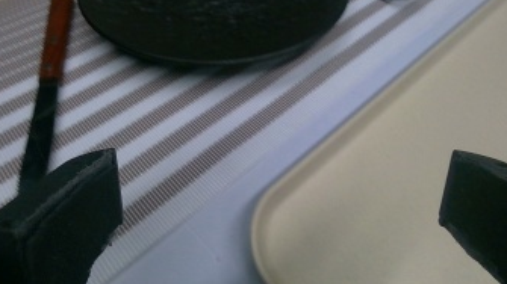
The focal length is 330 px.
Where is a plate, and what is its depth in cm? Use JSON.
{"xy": [211, 3], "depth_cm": 26.0}
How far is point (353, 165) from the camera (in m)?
0.185
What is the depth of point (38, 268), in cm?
5.6
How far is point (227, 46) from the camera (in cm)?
22.1
